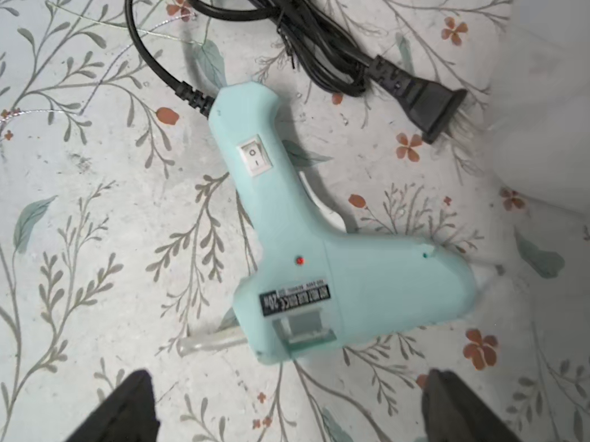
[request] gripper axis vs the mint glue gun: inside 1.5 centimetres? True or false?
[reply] false
